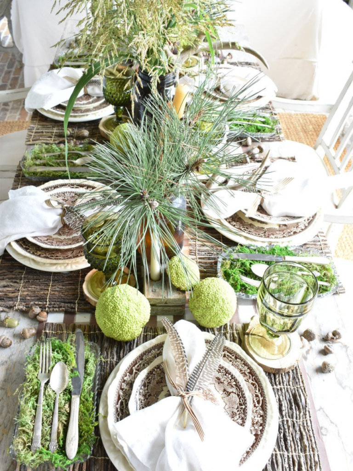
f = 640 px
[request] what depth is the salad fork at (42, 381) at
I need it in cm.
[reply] roughly 100.2 cm
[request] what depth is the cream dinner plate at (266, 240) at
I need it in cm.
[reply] roughly 127.6 cm
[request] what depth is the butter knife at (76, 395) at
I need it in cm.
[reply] roughly 98.5 cm
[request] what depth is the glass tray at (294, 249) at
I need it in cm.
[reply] roughly 127.2 cm
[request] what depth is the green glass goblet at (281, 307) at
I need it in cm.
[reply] roughly 100.8 cm
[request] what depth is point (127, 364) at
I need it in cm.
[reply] roughly 103.5 cm
